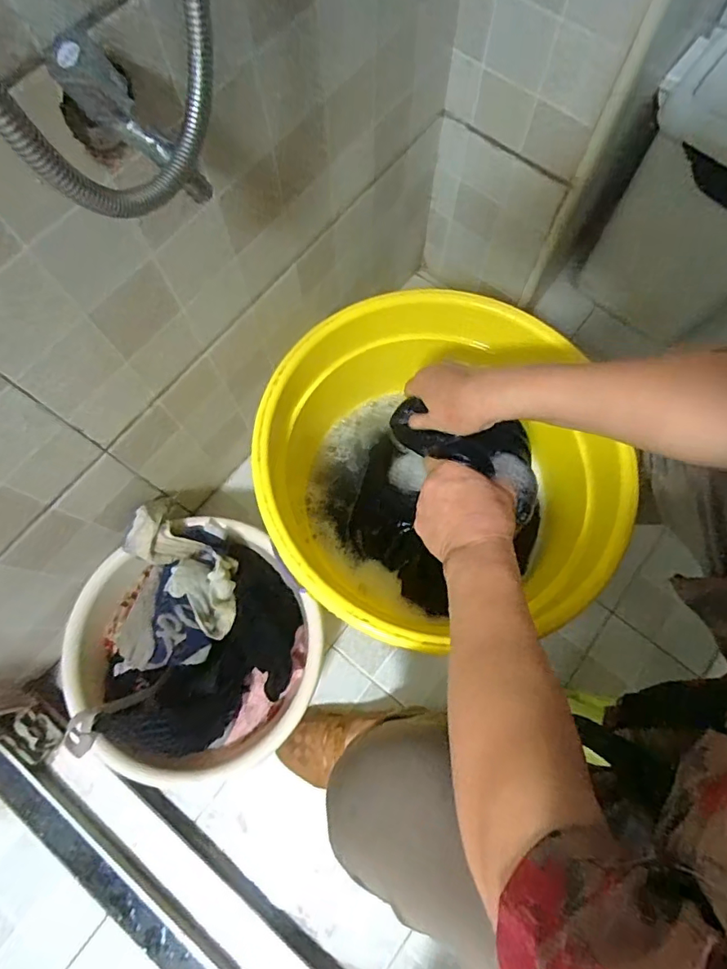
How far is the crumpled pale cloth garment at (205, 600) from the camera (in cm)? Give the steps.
Opposite edges: (211, 548), (211, 639)
True size ~ 11.4 cm
Apparent size = 639 - 548 = 91 px
Focal length ~ 520 px
Distance = focal length * true size / apparent size = 520 * 11.4 / 91 = 65.1 cm
